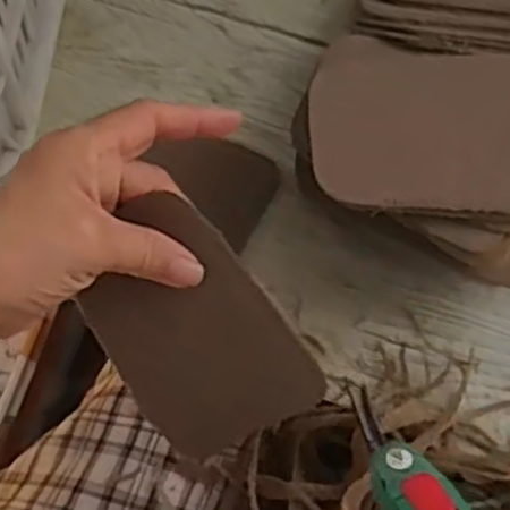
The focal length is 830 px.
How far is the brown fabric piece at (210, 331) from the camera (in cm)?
36.9
